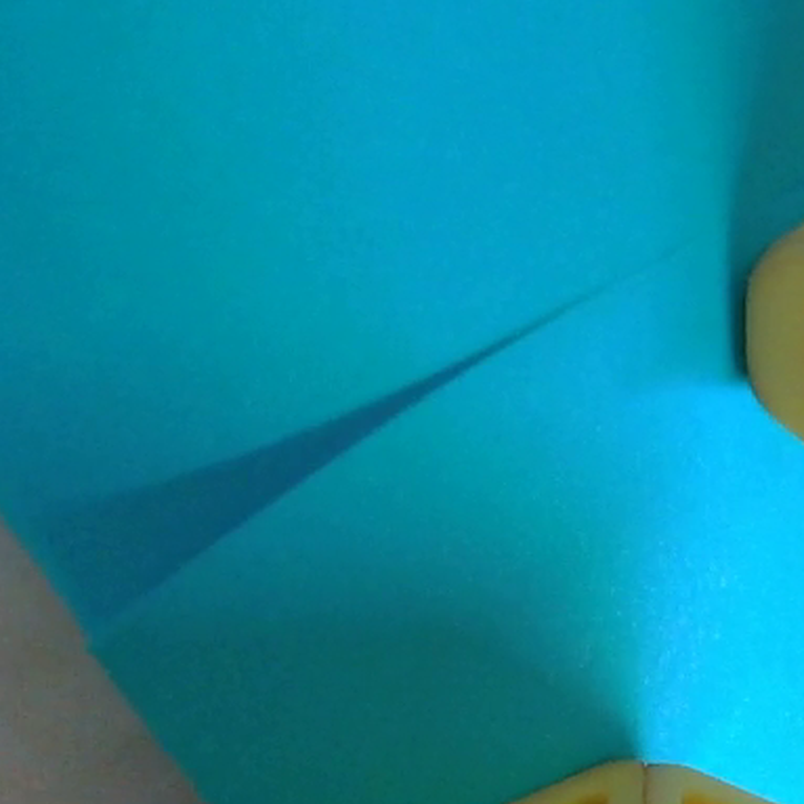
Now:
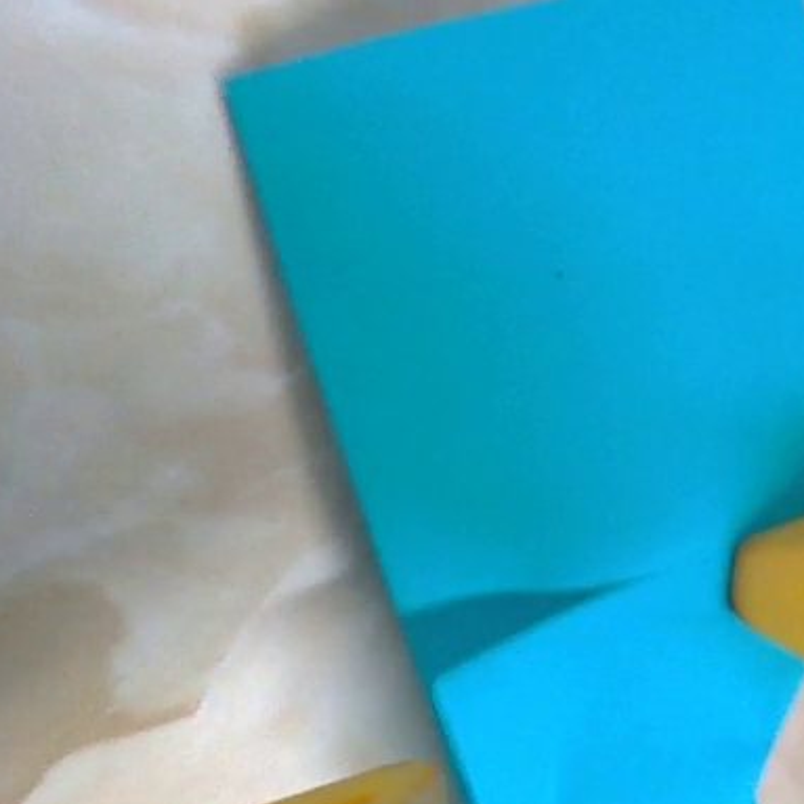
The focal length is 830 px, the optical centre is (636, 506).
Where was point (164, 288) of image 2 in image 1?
out of view
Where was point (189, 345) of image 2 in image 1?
out of view
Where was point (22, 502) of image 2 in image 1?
out of view
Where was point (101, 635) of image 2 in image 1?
out of view
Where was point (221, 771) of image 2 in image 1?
out of view
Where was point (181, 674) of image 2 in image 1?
out of view
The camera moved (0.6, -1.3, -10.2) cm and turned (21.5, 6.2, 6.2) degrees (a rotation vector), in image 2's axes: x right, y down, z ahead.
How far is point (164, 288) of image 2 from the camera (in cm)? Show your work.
In image 1: out of view, so can't triangulate
Depth by eye ≈ 12.3 cm
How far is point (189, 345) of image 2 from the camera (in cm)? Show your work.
In image 1: out of view, so can't triangulate
Depth by eye ≈ 12.5 cm
